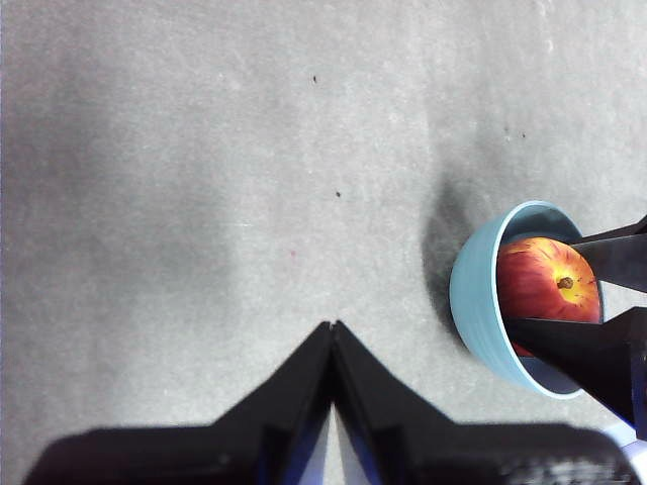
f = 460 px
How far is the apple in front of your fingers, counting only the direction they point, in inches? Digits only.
5.4
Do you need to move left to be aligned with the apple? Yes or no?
No
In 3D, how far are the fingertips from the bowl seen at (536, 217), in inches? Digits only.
8.9
